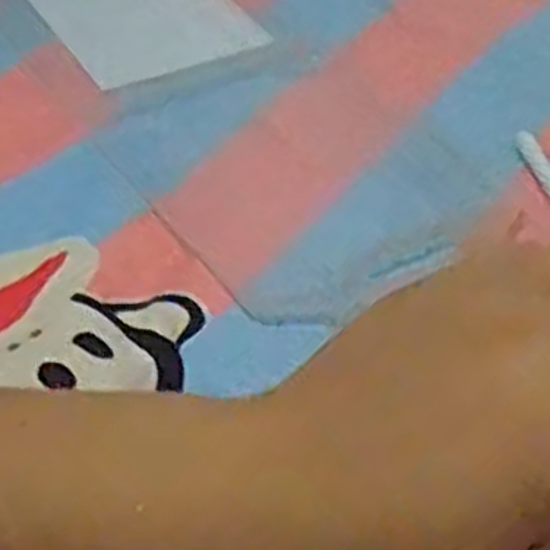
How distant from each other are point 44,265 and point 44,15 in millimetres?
178

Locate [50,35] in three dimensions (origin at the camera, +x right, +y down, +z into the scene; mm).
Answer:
(-111, -119, 510)

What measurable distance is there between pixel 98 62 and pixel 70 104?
0.109 feet

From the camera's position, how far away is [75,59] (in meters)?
0.500

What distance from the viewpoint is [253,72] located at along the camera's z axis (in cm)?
51.8

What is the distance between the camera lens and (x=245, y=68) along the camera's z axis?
51.9 cm

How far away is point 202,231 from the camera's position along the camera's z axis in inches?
17.69

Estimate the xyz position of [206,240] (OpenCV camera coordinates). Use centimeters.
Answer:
(-2.9, -1.5, 44.9)

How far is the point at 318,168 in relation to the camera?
50.0 centimetres

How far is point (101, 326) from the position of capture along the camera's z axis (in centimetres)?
38.5

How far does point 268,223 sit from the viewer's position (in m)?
0.473

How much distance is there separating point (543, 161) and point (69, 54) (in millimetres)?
231

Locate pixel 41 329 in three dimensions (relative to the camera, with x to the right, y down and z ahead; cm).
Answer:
(-8.3, 1.9, 37.3)

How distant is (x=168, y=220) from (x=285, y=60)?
5.23 inches

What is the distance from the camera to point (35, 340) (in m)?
0.369

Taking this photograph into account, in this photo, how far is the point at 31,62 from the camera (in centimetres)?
49.6
